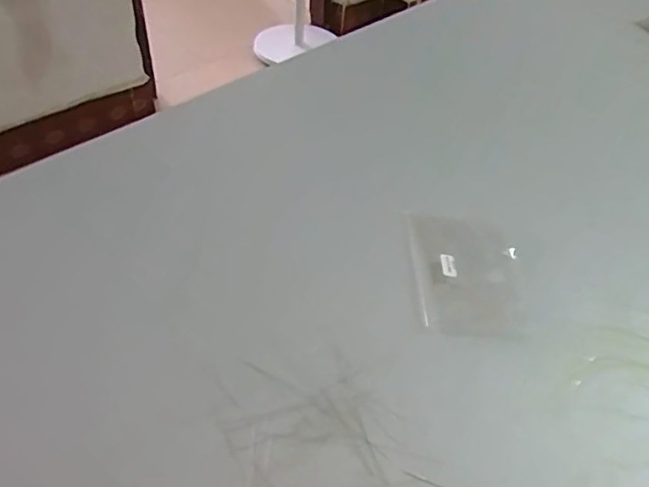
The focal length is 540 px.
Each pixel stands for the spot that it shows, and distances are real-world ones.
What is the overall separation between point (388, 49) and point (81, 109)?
1153 mm

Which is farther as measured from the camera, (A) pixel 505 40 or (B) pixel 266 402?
(A) pixel 505 40

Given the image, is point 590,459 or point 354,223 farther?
point 354,223

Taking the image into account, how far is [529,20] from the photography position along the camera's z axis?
68.6 cm

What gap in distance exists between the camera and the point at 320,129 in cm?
64.4

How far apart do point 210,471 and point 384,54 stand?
508mm

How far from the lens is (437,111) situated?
68.3cm

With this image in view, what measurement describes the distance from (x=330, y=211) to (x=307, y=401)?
16.83 inches

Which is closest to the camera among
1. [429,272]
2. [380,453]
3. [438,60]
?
[380,453]

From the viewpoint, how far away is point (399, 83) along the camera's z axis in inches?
25.79

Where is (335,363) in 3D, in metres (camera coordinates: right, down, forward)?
(0.007, 0.071, 0.321)

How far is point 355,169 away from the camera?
2.289ft

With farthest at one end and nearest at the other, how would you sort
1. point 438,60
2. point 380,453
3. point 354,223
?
point 354,223, point 438,60, point 380,453

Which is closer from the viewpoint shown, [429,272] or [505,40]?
[429,272]

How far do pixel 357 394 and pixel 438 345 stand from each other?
0.06 m

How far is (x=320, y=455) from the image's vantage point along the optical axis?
0.29m

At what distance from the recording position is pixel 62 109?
146.1cm

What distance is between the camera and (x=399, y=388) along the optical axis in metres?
0.32

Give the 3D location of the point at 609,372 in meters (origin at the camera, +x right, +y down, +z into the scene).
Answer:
(0.175, 0.080, 0.333)

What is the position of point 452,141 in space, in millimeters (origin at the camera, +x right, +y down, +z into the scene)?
(165, -132, 701)

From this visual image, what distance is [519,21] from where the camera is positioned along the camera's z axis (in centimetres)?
68.5

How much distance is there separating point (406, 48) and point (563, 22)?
0.696 ft

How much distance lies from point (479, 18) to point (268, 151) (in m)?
0.32
